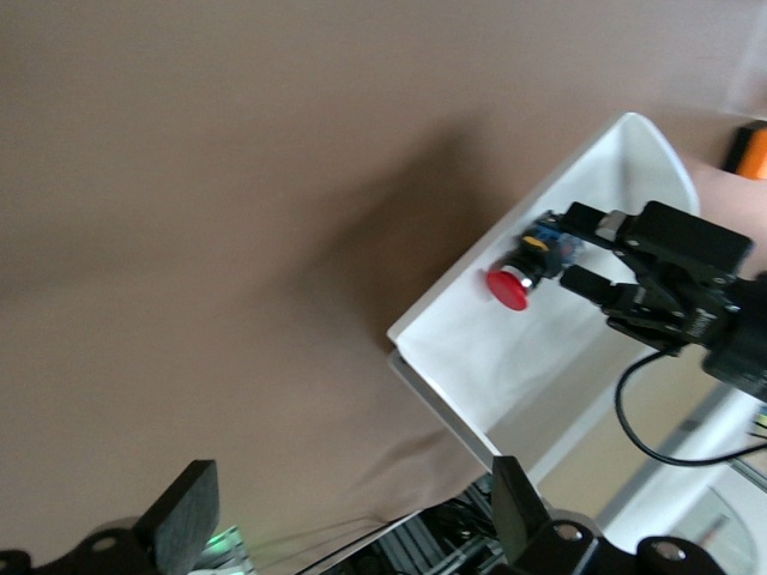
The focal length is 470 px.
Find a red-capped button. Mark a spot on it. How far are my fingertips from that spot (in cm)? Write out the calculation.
Where the fingertips would meet: at (358, 468), depth ≈ 16.4 cm
Red-capped button: at (505, 284), depth ≈ 36.2 cm
Forward = object depth - fingertip depth = 36.2 - 16.4 = 19.8 cm
Right of the fingertips ≈ 10.2 cm
Down from the fingertips ≈ -6.9 cm
Total distance = √(forward² + right² + down²) = √(19.8² + 10.2² + (-6.9)²) = 23.3 cm
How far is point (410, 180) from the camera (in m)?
0.466
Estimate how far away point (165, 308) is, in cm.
39.5
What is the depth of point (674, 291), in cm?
33.9
